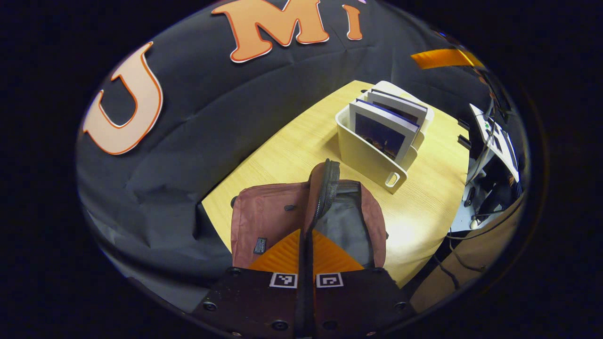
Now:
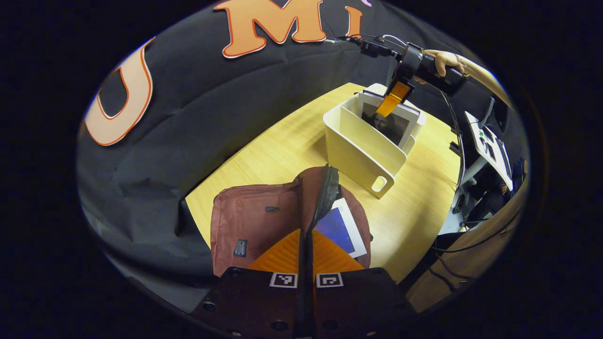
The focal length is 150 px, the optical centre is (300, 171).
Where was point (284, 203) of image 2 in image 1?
[300, 201]
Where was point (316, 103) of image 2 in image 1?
[325, 103]
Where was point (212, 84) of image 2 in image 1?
[223, 89]
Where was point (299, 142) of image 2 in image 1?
[312, 142]
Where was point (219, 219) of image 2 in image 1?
[240, 218]
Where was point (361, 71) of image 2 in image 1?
[366, 68]
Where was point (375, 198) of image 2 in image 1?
[389, 194]
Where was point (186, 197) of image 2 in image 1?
[203, 201]
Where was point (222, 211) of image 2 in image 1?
[242, 210]
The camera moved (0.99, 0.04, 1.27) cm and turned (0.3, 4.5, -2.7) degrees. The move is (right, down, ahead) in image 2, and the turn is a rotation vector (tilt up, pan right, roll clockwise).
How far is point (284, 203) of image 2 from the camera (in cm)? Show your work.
Match in image 1: (300, 201)
Lens distortion: small
Corrected for the turn = (300, 201) rotated by (-0.3, -4.5, 2.7) degrees = (287, 202)
Shift in x = 287 - 284 = 3 px, too small to triangulate
Depth: about 34.9 cm
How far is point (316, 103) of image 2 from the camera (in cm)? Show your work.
Match in image 1: (325, 103)
Lens distortion: too large to triangulate
Depth: about 67.7 cm
